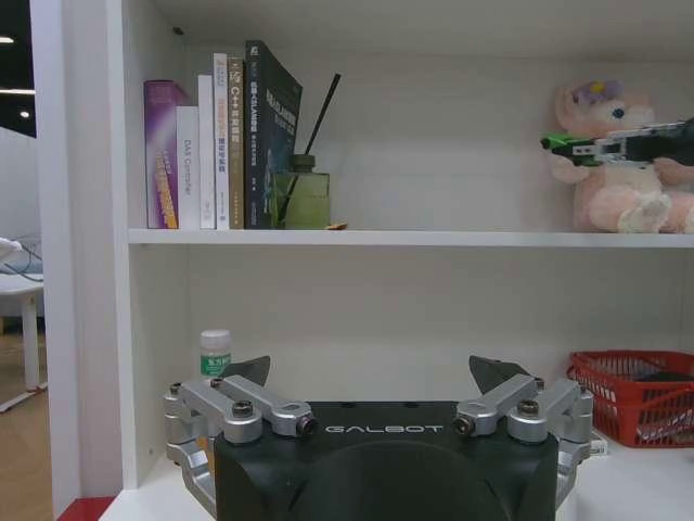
- distance camera the spot at pixel x=399, y=375
Options: 17.7 centimetres | 82.0 centimetres | 38.1 centimetres
- 82.0 centimetres
- distance camera the spot at pixel x=663, y=472
Options: 15.4 centimetres | 30.8 centimetres | 61.6 centimetres
- 61.6 centimetres
- distance camera the spot at pixel x=162, y=284
Options: 64.8 centimetres | 126.0 centimetres
- 64.8 centimetres
- distance camera the spot at pixel x=599, y=338
Options: 469.9 centimetres | 264.5 centimetres | 83.8 centimetres | 148.9 centimetres
- 83.8 centimetres
- distance camera the spot at pixel x=397, y=80
Options: 130.5 centimetres | 27.3 centimetres | 46.0 centimetres | 77.5 centimetres
- 77.5 centimetres
- distance camera the spot at pixel x=509, y=167
Options: 821.0 centimetres | 173.9 centimetres | 80.0 centimetres | 377.9 centimetres
- 80.0 centimetres
- How far into the scene is the spot at pixel x=37, y=477, counting from the camera?
Options: 101.4 centimetres | 185.9 centimetres
- 185.9 centimetres
- I need the actual distance from the spot at pixel x=509, y=167 to the spot at pixel x=599, y=338, not the on-screen one.
Options: 22.8 centimetres | 38.2 centimetres
- 38.2 centimetres
